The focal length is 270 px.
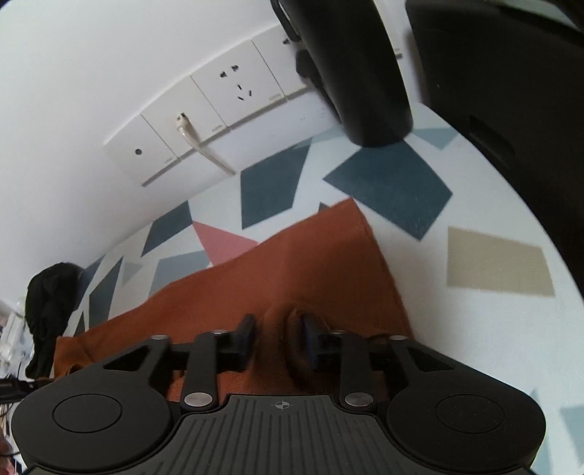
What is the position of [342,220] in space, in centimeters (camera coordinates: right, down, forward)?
(5.3, -2.9, 22.7)

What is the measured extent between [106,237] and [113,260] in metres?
0.06

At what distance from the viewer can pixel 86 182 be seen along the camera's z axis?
0.37 m

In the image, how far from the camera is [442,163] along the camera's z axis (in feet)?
0.72

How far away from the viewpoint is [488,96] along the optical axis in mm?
163

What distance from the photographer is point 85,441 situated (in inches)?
1.38

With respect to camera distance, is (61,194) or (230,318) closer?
(230,318)

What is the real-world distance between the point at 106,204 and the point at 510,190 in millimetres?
561

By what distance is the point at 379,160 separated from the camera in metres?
0.26

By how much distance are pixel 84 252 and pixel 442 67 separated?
0.70m

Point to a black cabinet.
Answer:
[511,91]

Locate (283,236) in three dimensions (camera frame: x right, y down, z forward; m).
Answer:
(0.003, -0.017, 0.249)

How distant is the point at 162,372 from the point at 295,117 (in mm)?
348

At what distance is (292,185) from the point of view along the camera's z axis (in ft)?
0.99

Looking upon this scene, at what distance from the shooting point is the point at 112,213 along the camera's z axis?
427 millimetres

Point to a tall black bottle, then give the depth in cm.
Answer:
[350,65], 20.9 cm

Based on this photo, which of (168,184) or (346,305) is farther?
(168,184)

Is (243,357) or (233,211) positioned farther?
(233,211)

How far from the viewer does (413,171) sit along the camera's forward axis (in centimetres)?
23.1
